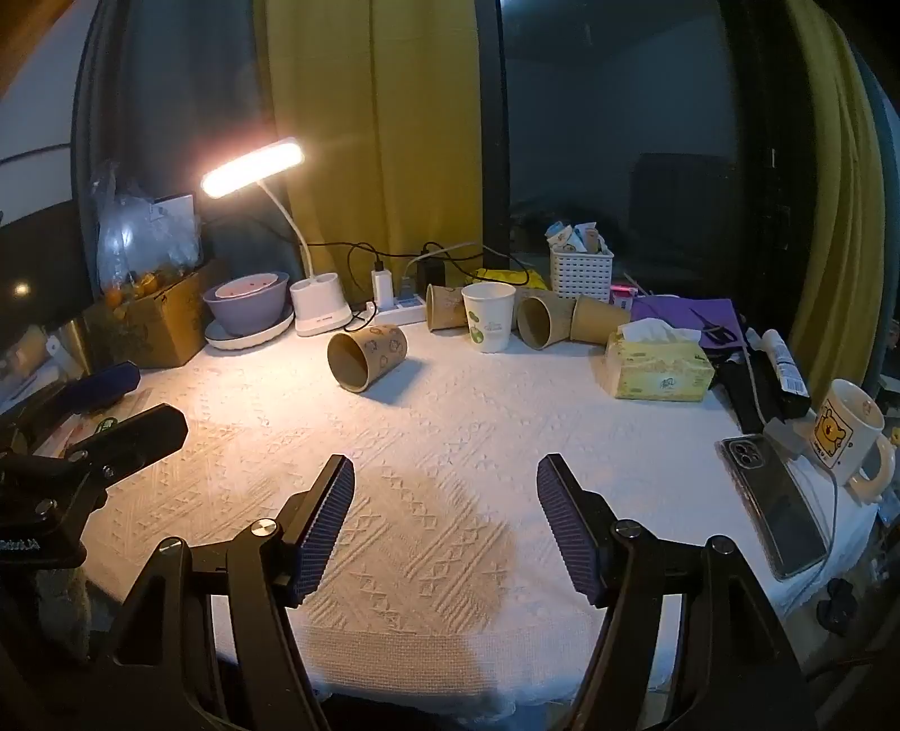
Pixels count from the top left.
**Question:** How wide do my fingers need to spread to hold the brown paper cup @ (376,356)?
**Answer:** 62 mm

**Question:** open gripper how much for the white paper cup @ (489,300)?
**Answer:** 59 mm

**Question:** Determine the length of the white paper cup @ (489,300).
**Answer:** 98 mm

**Question:** depth of the purple bowl @ (248,313)
**Answer:** 492 mm

**Question:** What is the maximum extent of the brown paper cup @ (376,356)?
**Answer:** 99 mm

**Question:** Guess how far the brown paper cup @ (376,356) is from the lens.
**Answer:** 385 mm

